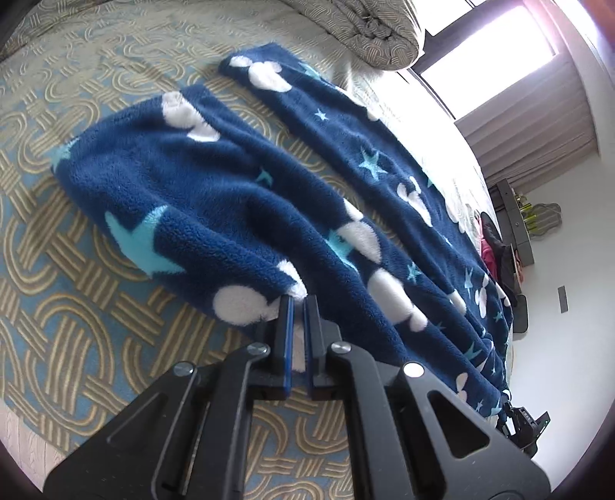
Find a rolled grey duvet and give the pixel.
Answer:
[380, 34]

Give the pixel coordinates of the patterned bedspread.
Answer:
(69,292)

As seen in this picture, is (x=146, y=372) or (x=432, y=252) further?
(x=432, y=252)

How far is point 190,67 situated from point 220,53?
0.07m

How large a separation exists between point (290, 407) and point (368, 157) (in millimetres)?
289

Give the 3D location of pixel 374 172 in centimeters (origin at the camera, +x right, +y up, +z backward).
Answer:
(9.9, 9.4, -28.1)

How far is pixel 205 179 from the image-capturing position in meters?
0.15

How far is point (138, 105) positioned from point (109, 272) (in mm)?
122

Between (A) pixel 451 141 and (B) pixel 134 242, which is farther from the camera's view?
(A) pixel 451 141

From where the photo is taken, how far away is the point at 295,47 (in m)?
0.33

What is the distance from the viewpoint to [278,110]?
0.23 metres

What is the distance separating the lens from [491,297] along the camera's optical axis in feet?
1.25

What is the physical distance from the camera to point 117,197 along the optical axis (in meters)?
0.09

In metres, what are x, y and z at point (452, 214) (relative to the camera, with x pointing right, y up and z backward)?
(0.305, 0.060, -0.389)

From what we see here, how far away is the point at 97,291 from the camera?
3.85 inches

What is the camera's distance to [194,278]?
0.10m

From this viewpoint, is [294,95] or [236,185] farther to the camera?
[294,95]

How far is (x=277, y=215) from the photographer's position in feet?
0.50

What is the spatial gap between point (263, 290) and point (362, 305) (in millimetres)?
67
